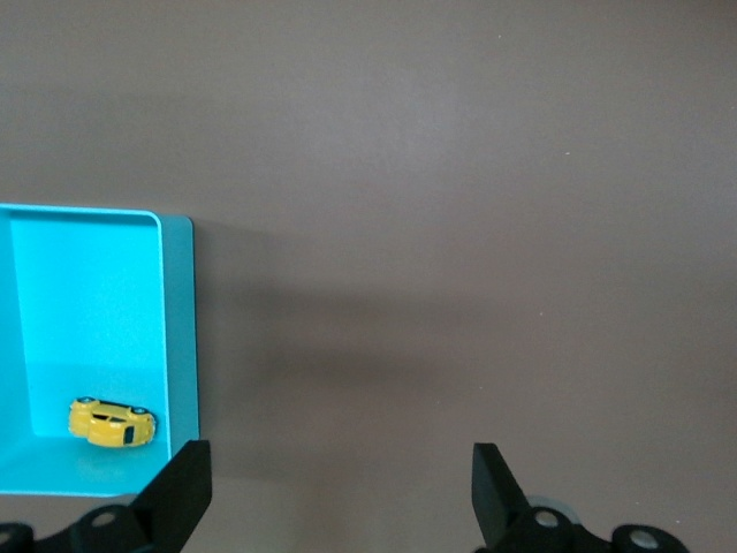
Pixel 514,224 has a depth from the camera of 53.7 centimetres.
Measured from the camera, pixel 25,126 is 51.8 centimetres away.
In camera coordinates, pixel 370,259 has a depth of 54.6 centimetres.
Looking through the camera, pixel 80,275 is about 55.0 centimetres away.
Judging by eye, pixel 390,280 is 55.1 centimetres from the camera.
The actual distance between pixel 25,126 and pixel 80,275 is close to 18.3 centimetres.
